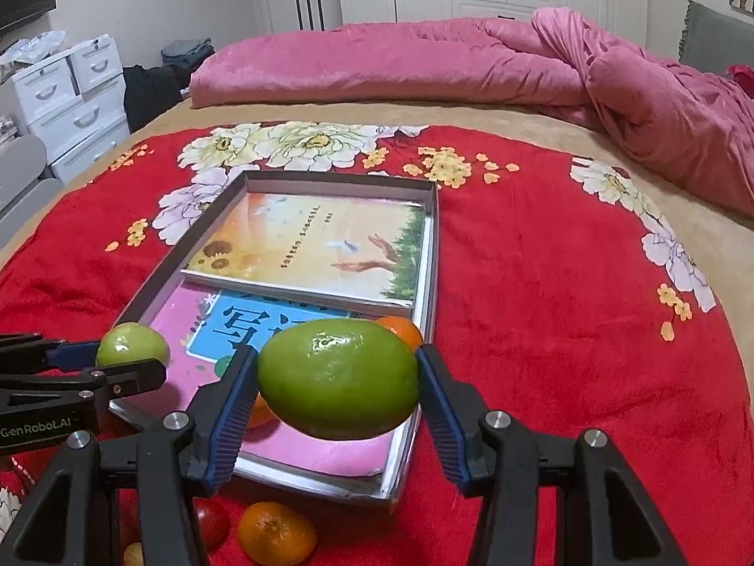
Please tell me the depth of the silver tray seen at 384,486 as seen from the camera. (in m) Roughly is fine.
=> approx. 0.16 m
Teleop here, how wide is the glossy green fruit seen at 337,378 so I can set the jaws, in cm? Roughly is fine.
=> approx. 5 cm
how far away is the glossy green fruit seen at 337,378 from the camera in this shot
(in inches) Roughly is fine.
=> approx. 4 in
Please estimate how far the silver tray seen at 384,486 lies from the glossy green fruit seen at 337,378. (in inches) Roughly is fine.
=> approx. 4 in
